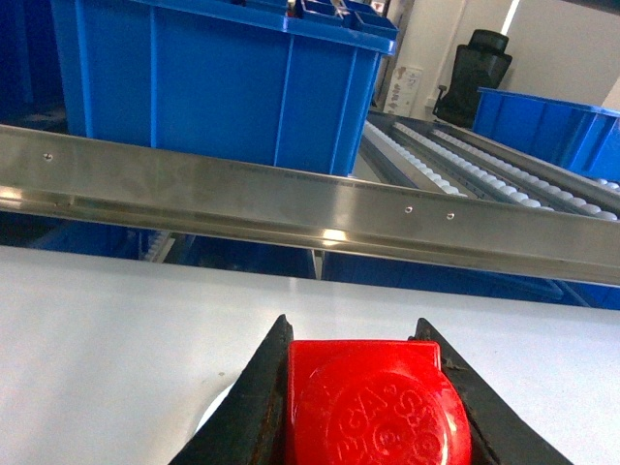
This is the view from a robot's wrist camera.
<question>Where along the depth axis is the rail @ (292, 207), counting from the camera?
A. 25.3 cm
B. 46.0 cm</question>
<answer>B</answer>
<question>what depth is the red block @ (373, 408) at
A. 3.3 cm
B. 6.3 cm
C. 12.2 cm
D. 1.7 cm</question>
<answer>B</answer>
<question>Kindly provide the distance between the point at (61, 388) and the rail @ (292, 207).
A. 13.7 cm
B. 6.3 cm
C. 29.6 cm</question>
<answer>C</answer>
